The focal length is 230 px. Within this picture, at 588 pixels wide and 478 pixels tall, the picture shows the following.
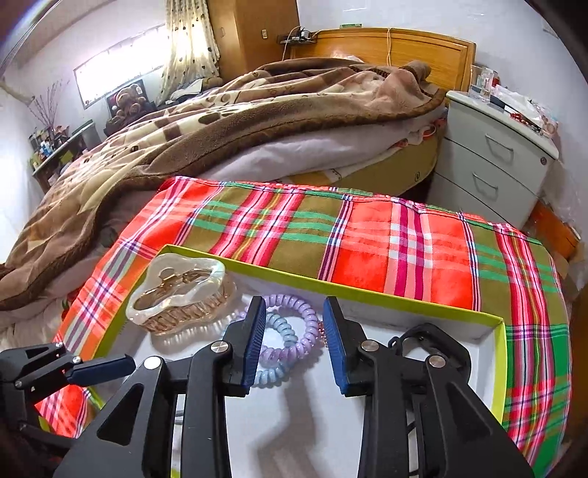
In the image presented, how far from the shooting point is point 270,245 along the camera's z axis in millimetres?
198

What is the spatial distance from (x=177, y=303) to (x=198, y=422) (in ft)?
0.352

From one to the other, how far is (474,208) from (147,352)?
87.8 cm

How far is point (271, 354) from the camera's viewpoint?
13.1cm

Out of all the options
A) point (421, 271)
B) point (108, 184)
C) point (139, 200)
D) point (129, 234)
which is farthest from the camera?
point (108, 184)

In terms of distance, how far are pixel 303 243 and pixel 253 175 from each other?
0.277m

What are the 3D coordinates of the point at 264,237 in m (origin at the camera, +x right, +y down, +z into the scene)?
(-0.026, -0.008, 0.206)

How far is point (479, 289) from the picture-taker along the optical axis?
5.64 inches

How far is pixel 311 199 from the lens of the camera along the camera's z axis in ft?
0.776

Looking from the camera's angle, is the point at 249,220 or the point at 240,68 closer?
the point at 249,220

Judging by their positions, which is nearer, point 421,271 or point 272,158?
point 421,271

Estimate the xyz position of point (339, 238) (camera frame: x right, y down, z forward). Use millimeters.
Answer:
(40, -8, 190)

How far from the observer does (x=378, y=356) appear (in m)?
0.071

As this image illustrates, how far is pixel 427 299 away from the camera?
150 millimetres

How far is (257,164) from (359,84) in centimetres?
65.9

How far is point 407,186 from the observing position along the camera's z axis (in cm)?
65.1

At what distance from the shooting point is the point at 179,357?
14.2 cm

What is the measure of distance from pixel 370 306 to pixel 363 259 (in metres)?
0.048

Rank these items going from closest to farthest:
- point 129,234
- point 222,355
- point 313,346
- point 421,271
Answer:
1. point 222,355
2. point 313,346
3. point 421,271
4. point 129,234

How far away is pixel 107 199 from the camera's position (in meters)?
0.326

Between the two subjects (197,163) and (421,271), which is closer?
(421,271)

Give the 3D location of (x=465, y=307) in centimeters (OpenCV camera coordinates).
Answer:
(13.7, 4.8, 13.6)

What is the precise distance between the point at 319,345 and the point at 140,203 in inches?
16.53
